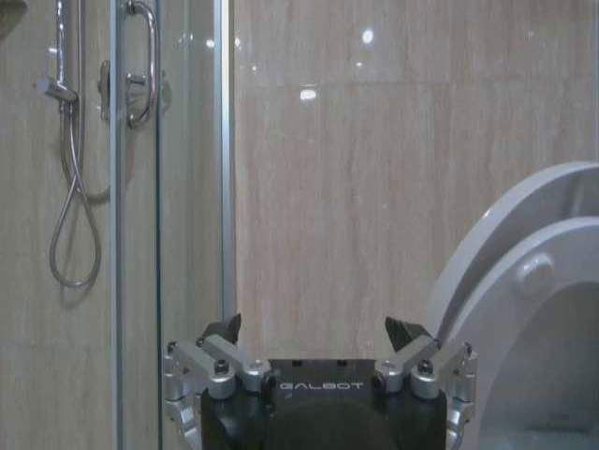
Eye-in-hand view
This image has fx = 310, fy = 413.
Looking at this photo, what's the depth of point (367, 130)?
93.1 centimetres

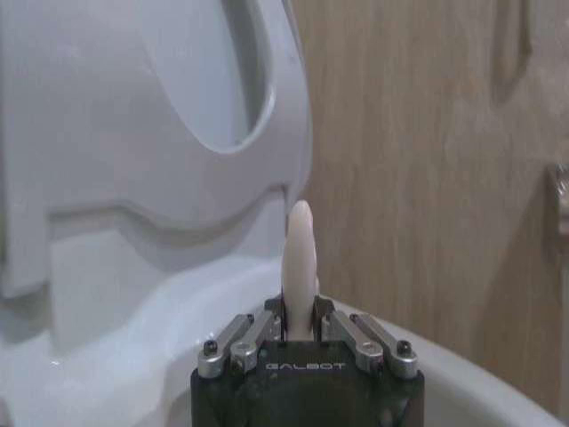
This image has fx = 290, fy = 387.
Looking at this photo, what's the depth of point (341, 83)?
74.9 centimetres

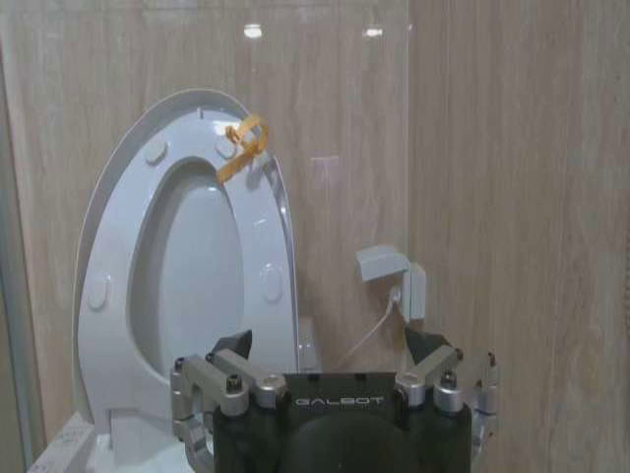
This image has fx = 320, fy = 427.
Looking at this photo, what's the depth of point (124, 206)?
58.2 centimetres

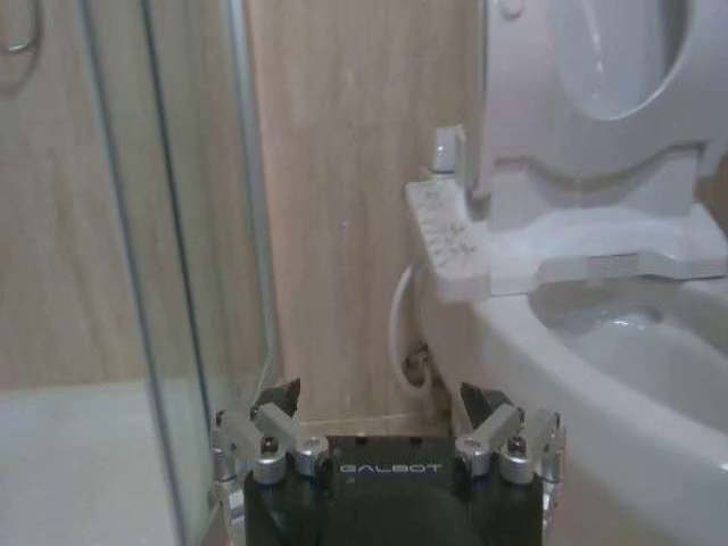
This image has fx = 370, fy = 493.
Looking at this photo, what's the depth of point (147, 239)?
49.0 centimetres

